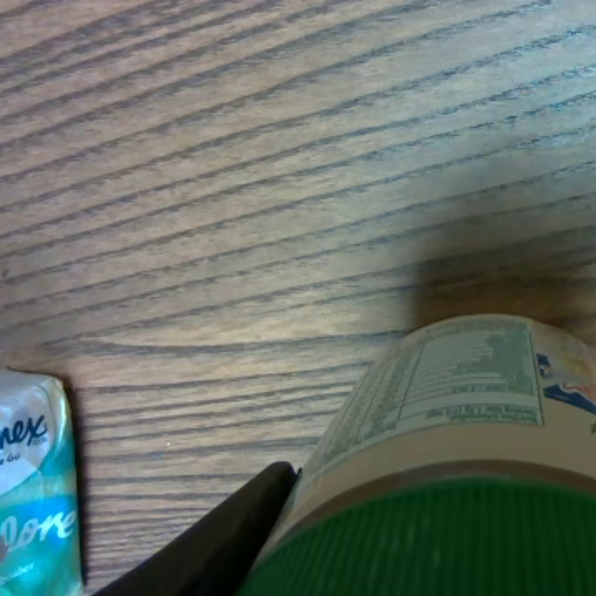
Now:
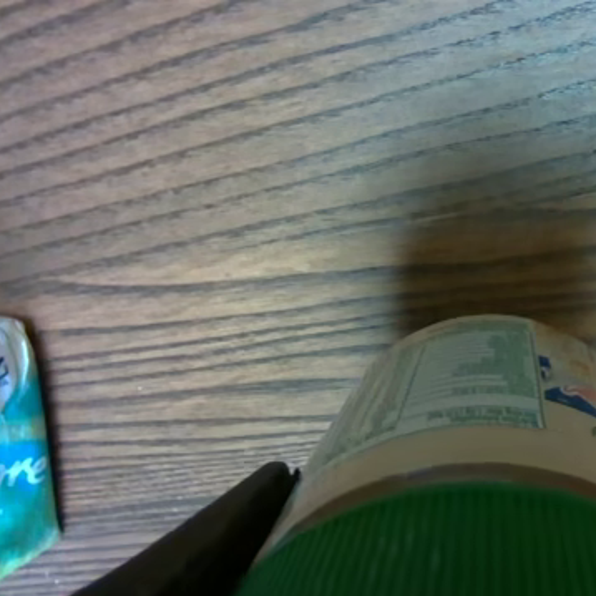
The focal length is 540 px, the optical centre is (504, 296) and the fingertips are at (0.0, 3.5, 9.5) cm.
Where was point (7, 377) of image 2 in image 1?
[46, 434]
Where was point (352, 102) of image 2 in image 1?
[378, 178]
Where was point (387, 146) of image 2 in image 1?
[410, 219]
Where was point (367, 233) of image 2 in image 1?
[390, 298]
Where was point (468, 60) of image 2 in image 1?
[487, 141]
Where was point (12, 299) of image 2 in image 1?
[52, 358]
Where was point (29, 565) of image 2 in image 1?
out of view
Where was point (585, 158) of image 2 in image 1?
[594, 231]
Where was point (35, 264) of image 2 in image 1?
[77, 326]
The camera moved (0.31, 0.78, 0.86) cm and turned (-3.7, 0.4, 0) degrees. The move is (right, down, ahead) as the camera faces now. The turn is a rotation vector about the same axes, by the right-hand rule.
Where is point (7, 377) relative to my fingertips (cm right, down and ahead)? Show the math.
Match in image 1: (46, 434)
Lens distortion: small
Without the rotation = (46, 434) rotated by (3.7, -0.4, 0) degrees = (46, 398)
Shift in x = 46 - 7 = 39 px
Pixels from centre = 46 - 504 = -458 px
Depth = (focal length · move right - pixels from centre · move ahead) / shift = (540 · 0.31 - (-458) · 0.86) / 39 = (167.4 - (-393.88)) / 39 = 561.28 / 39 = 14.4 cm
Right of the camera ≈ -13.4 cm
Down from the camera ≈ 2.2 cm
From the fingertips = (right, down, depth) - fingertips = (-13.4, 2.2, 14.4) - (0.0, 3.5, 9.5) = (-13.4, -1.3, 4.9) cm
Between the fingers? no
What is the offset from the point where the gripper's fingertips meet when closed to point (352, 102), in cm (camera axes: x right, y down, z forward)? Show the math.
Match in image 1: (378, 178)
Lens distortion: small
Without the rotation = (378, 178) rotated by (3.7, -0.4, 0) degrees = (372, 141)
Shift in y = 141 - 102 = 39 px
Pixels from centre = 141 - 296 = -155 px
Depth = (focal length · move down - pixels from centre · move ahead) / shift = (540 · 0.78 - (-155) · 0.86) / 39 = (421.2 - (-133.3)) / 39 = 554.5 / 39 = 14.2 cm
Right of the camera = (x - centre x) · depth / focal length = (352 - 504) · 14.2 / 540 = -4.0 cm
Down from the camera = (y - centre y) · depth / focal length = (102 - 296) · 14.2 / 540 = -5.1 cm
From the fingertips = (right, down, depth) - fingertips = (-4.0, -5.1, 14.2) - (0.0, 3.5, 9.5) = (-4.0, -8.6, 4.7) cm
Between the fingers? no
